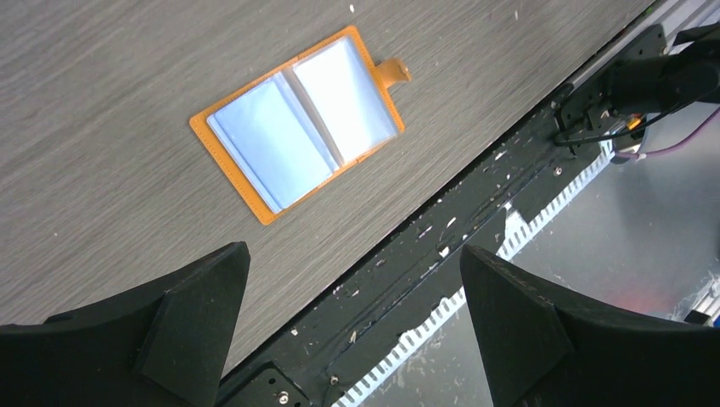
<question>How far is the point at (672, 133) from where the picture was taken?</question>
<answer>52.6 cm</answer>
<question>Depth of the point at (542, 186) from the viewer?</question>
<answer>43.9 cm</answer>
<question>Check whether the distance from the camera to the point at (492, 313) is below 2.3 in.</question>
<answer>no</answer>
